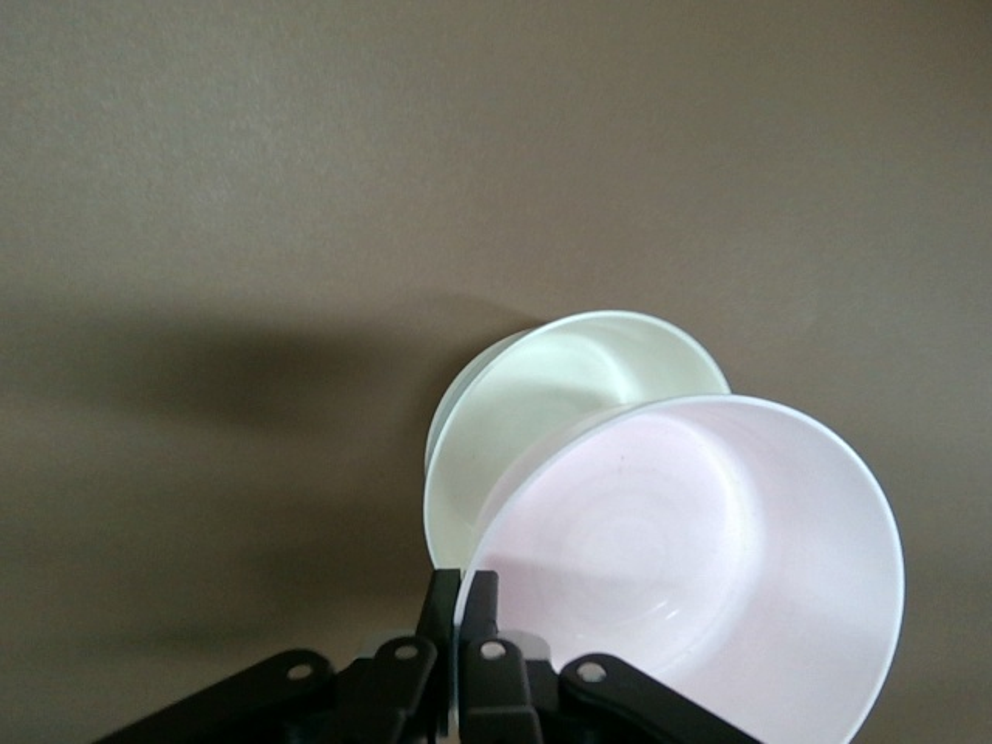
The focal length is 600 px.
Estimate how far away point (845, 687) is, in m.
0.15
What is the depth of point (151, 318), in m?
0.19
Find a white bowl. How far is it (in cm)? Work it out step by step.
Location: (541, 403)
Edges: (427, 491), (674, 325)
Size in pixels = sqrt((674 - 427)^2 + (491 - 325)^2) = 298 px
Actual size: about 11.5 cm
Distance from the camera = focal length * actual size / size in pixels = 600 * 11.5 / 298 = 23.2 cm
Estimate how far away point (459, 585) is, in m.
0.15
